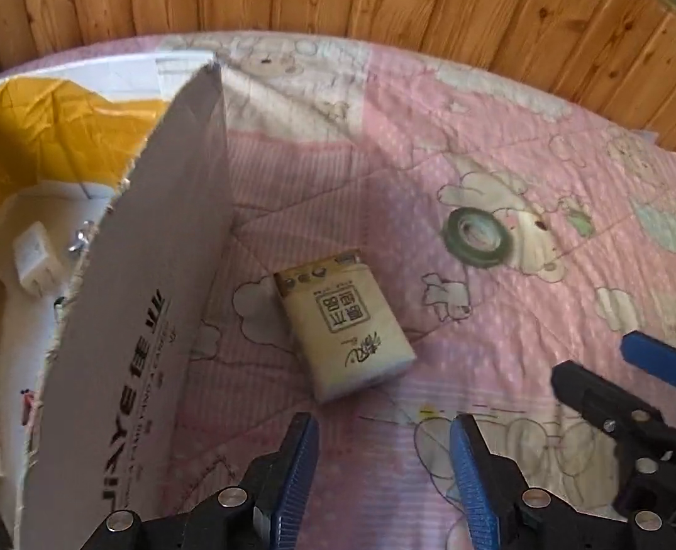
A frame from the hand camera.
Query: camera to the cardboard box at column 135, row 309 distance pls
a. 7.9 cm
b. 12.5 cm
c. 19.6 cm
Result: b.
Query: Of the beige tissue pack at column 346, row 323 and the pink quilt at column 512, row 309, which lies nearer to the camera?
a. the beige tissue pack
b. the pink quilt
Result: a.
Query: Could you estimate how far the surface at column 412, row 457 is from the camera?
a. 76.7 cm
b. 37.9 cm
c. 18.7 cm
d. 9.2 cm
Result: c.
